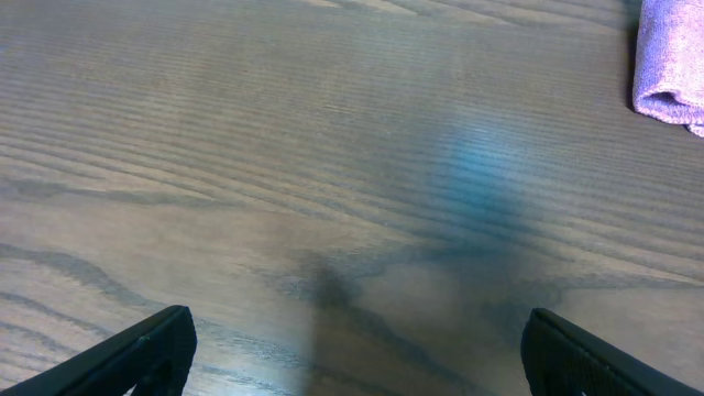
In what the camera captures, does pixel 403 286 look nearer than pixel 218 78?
Yes

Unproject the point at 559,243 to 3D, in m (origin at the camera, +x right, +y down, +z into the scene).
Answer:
(0.109, 0.024, 0.190)

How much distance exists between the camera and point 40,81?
0.262 m

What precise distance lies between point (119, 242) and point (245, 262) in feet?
0.251

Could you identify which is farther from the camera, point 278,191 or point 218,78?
point 218,78

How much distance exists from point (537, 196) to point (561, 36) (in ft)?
0.446

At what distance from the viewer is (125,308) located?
0.186 meters

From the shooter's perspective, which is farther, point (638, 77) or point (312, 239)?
point (638, 77)

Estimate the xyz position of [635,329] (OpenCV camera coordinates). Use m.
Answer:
(0.135, 0.063, 0.170)

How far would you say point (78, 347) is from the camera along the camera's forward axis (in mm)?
178

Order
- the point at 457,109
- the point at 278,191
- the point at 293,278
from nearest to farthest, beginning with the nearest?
the point at 293,278
the point at 278,191
the point at 457,109

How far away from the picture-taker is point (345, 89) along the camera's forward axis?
0.243 meters

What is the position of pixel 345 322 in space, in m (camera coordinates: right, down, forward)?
(-0.004, 0.062, 0.177)

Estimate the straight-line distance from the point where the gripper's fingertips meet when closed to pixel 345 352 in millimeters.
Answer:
86

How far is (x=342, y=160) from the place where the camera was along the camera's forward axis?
0.219 m

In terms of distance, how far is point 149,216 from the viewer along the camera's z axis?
0.209 m

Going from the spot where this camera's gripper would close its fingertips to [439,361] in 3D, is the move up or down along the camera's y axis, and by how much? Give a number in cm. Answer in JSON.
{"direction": "down", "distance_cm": 4.3}

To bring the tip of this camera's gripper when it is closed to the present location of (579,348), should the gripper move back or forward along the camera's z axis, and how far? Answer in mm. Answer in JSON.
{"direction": "back", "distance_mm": 24}

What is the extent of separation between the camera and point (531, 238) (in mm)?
192

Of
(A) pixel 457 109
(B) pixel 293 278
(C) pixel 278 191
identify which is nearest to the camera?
(B) pixel 293 278

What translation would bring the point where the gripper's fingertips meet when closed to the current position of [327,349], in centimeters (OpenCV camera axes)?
(-1.2, 3.9, 7.7)

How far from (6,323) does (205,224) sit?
0.110 m

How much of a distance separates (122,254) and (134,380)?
15.3 centimetres

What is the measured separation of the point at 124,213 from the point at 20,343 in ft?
0.259

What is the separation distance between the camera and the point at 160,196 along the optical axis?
0.214m

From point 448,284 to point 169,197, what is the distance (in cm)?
16.8

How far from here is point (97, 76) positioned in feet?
0.858
